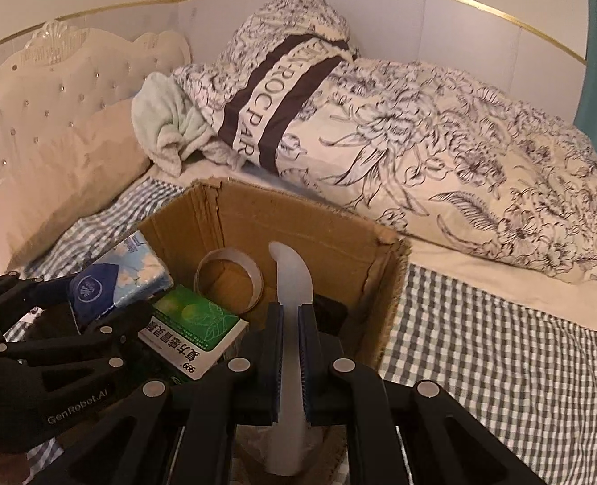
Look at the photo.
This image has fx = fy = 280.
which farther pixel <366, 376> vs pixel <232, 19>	pixel <232, 19>
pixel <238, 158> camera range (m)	0.578
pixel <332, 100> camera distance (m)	0.415
